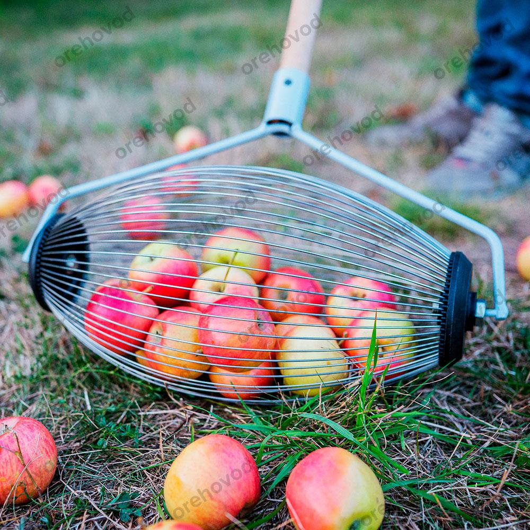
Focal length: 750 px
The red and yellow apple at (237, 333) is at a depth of 64.7 centimetres.
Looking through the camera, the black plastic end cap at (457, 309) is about 64.5 centimetres away.
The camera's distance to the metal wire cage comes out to 74.0 centimetres.
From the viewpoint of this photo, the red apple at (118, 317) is 72.5 centimetres away.
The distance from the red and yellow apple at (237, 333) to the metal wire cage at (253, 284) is 10.2 centimetres.
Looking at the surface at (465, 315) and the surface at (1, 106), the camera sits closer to the surface at (465, 315).
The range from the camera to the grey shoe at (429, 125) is 136.7 centimetres.
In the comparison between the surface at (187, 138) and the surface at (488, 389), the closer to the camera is the surface at (488, 389).
